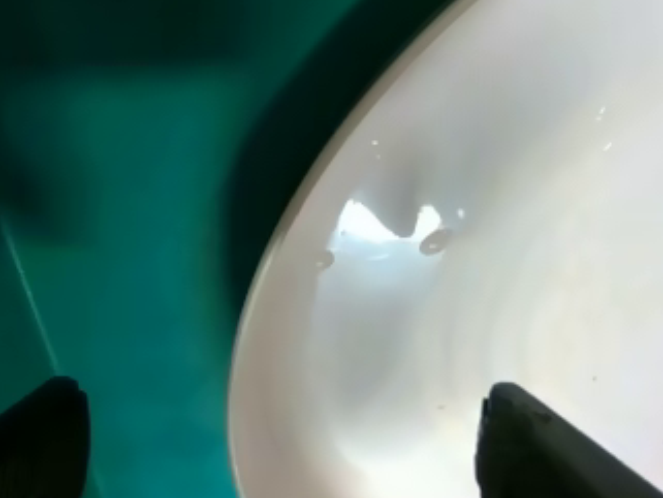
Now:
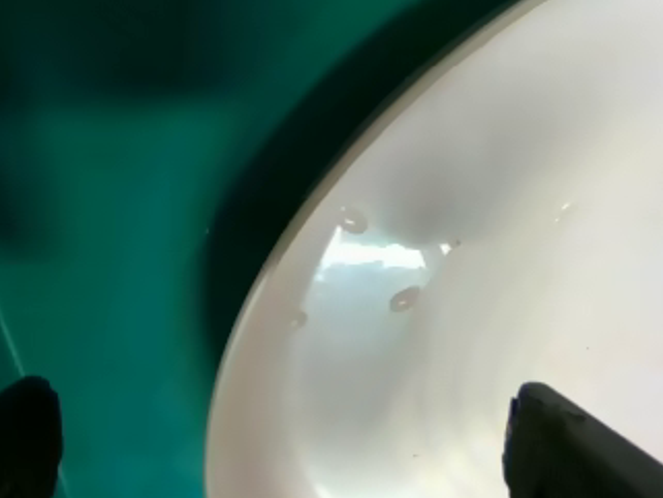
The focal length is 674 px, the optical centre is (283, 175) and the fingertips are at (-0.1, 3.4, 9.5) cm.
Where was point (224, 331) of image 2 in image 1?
[240, 299]
